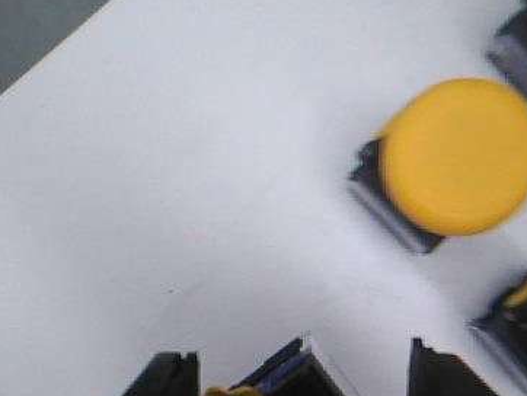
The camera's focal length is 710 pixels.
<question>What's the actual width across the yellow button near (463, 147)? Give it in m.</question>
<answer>Roughly 0.039 meters</answer>
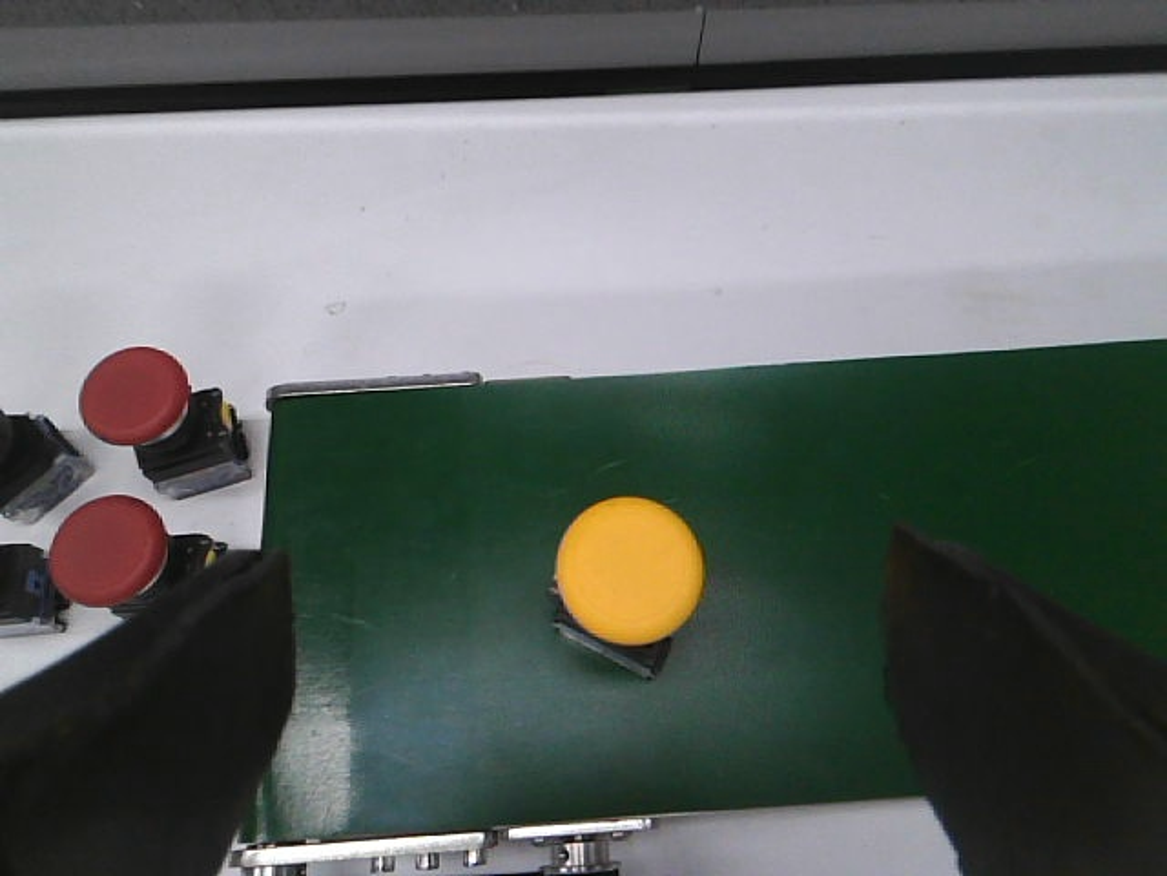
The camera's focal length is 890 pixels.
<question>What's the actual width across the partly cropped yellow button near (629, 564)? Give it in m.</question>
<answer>Roughly 0.039 meters</answer>
